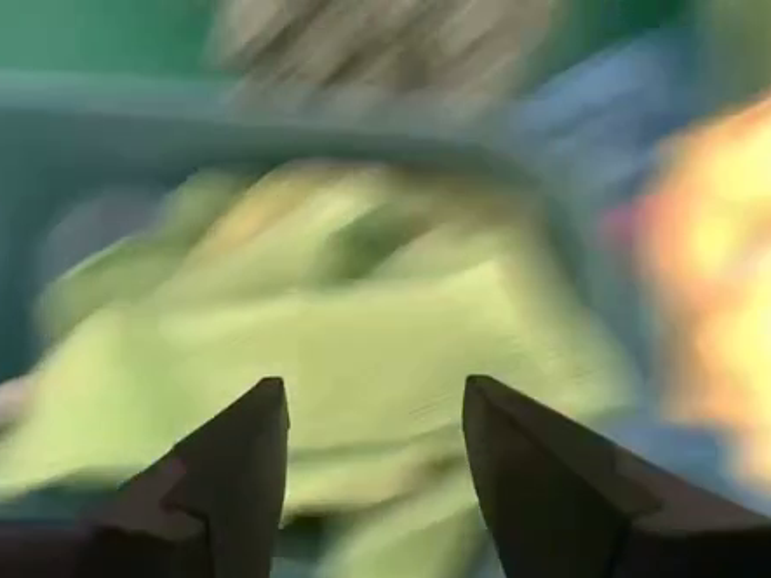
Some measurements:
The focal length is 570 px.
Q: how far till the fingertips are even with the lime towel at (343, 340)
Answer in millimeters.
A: 73
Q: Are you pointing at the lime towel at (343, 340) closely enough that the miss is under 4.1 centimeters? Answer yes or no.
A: yes
